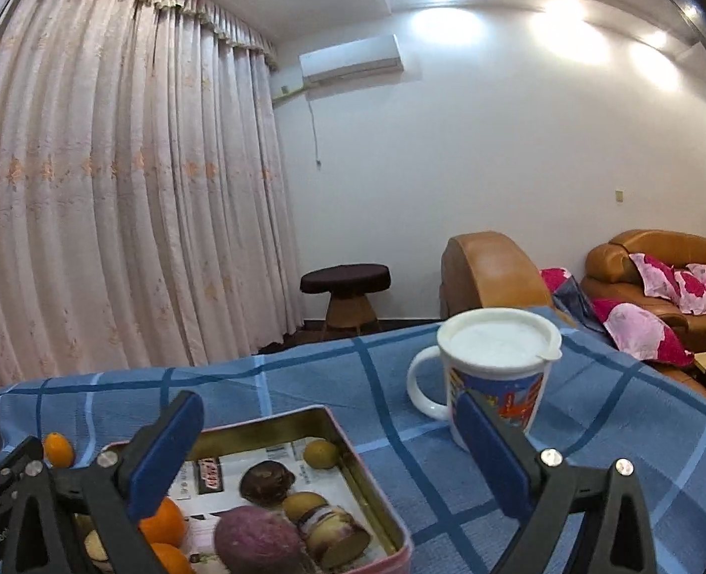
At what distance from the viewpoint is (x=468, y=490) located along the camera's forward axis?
0.569 ft

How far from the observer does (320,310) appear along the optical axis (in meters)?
2.632

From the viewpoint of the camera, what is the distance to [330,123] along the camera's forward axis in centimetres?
228.4

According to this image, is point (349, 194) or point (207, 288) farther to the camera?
point (349, 194)

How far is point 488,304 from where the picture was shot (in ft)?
3.228

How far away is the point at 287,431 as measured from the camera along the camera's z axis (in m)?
0.231

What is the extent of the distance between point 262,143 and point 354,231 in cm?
103.2

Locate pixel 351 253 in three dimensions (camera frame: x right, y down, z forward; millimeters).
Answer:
(-13, -278, 2541)

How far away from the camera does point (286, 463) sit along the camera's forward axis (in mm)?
219

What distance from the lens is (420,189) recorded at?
89.15 inches

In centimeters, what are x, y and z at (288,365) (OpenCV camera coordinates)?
(-6.3, 7.7, 28.8)

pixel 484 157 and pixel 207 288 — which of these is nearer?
pixel 207 288

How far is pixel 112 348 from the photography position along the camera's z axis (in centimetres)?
94.7

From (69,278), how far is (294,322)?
72.69 inches

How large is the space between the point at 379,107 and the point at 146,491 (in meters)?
2.595

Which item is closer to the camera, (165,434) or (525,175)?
(165,434)

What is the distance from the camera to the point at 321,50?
1.971 meters

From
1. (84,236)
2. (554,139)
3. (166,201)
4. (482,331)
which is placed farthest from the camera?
(554,139)

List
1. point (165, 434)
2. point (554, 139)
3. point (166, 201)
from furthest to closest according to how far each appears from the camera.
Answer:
point (554, 139) → point (166, 201) → point (165, 434)

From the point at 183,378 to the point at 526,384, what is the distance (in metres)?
0.310

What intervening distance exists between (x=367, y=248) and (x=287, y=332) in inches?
37.32

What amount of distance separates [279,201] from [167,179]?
114.1 centimetres

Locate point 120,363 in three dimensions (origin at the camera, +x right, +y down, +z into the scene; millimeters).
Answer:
(-966, 307, 977)
